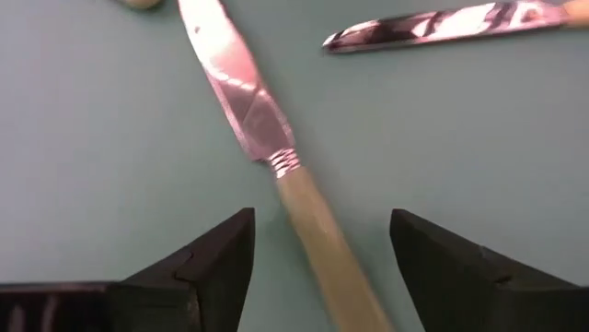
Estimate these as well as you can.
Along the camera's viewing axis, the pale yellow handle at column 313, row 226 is 10.8 cm out.
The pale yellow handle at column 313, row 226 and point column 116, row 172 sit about 7.8 cm from each other.
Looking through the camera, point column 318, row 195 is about 11.2 cm away.
